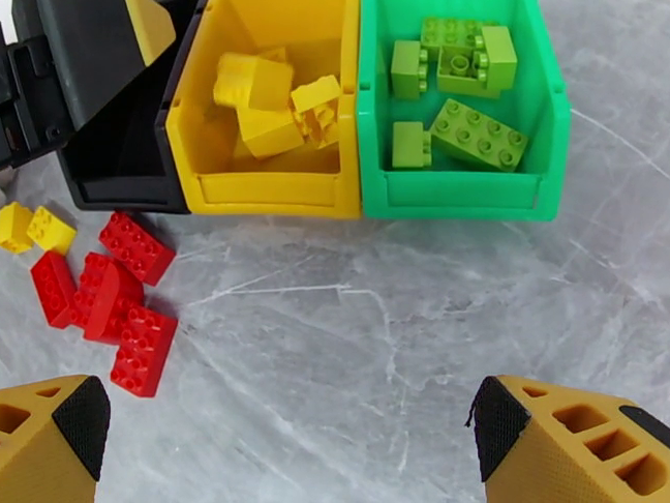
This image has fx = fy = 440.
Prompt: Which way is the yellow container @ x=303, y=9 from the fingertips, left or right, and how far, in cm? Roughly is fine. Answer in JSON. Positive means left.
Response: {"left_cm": -1}

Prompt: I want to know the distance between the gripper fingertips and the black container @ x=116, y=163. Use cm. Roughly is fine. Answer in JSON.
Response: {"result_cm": 34}

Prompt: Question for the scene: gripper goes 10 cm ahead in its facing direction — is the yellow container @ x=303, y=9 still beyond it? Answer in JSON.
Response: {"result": true}

